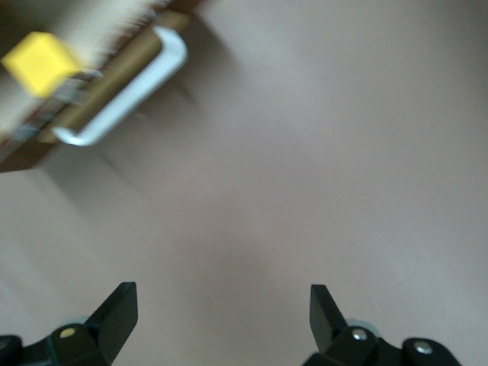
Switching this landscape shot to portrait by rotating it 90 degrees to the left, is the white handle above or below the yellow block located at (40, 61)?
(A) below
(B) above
B
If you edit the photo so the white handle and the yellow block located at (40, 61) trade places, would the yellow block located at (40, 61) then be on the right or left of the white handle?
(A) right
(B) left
A
